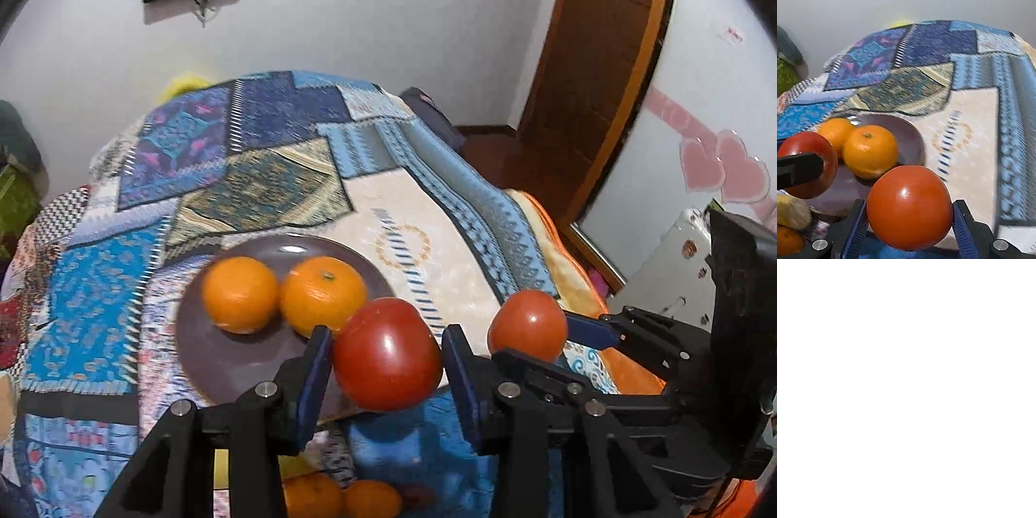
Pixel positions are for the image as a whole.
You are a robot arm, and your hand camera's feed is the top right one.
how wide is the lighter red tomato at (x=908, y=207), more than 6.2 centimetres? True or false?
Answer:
false
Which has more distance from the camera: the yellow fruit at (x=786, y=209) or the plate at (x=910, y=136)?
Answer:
the plate
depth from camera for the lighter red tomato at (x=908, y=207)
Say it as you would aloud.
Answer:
ten centimetres
